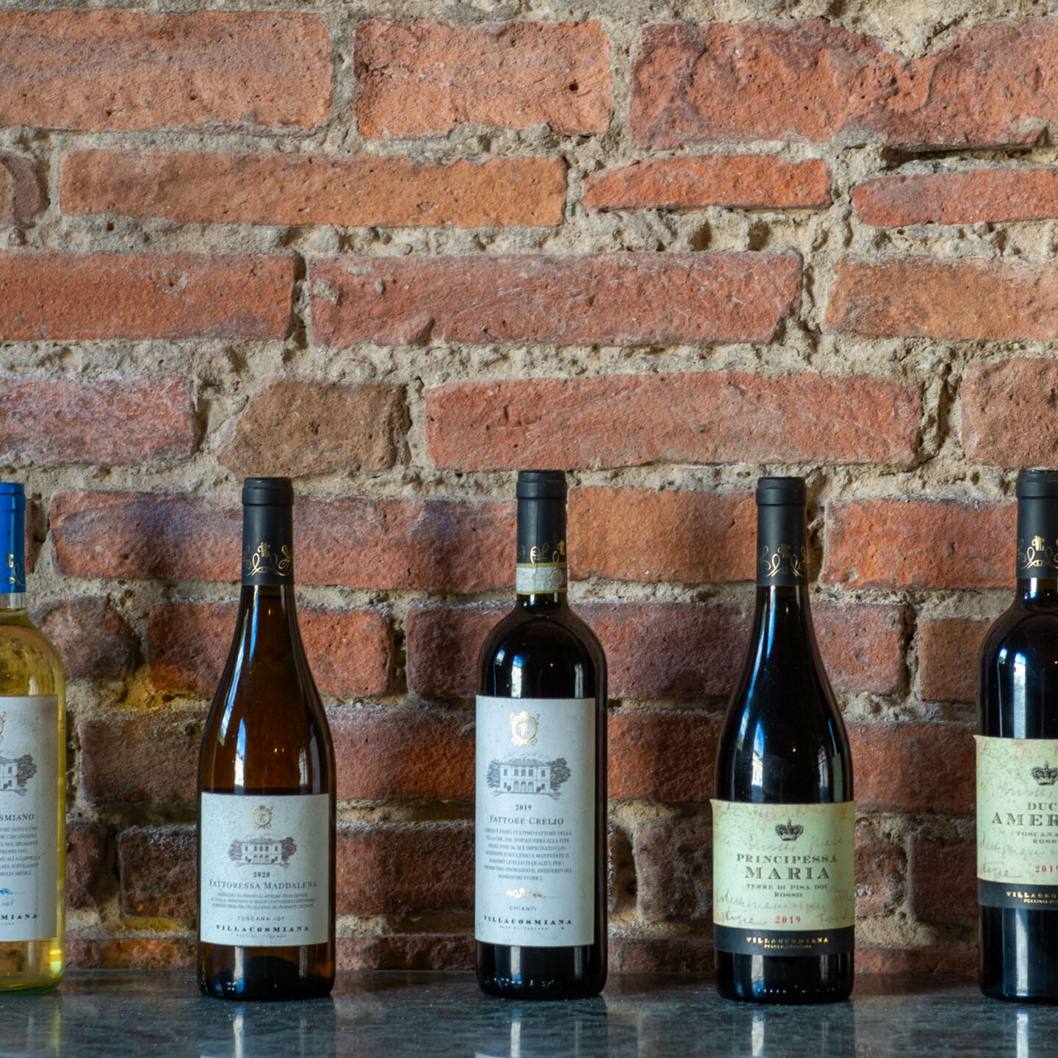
> What's the end-to-end length of the wine bottle label @ [535, 822]?
approx. 5.6 inches
> For a two-finger grasp, how wide is the white wine bottle @ [266, 786]?
approx. 3.0 inches
> From end to end, how long is the bottle base @ [264, 982]?
approx. 3.1 inches
